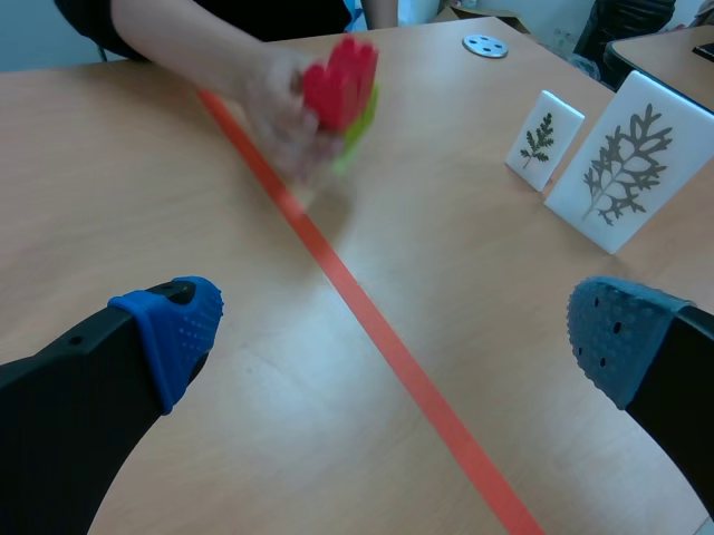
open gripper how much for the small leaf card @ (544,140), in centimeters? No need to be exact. 5
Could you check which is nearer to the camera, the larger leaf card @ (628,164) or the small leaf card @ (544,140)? larger leaf card
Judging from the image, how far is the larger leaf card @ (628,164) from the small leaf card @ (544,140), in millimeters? 93
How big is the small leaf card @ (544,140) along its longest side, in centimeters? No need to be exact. 9
